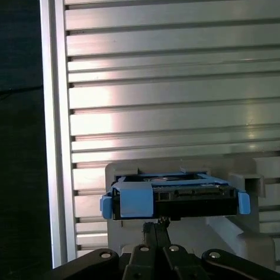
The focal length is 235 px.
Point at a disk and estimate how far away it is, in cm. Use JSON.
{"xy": [173, 198], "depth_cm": 18.8}
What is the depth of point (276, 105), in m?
0.345
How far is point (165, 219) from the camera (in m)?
0.184
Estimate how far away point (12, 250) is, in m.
1.145
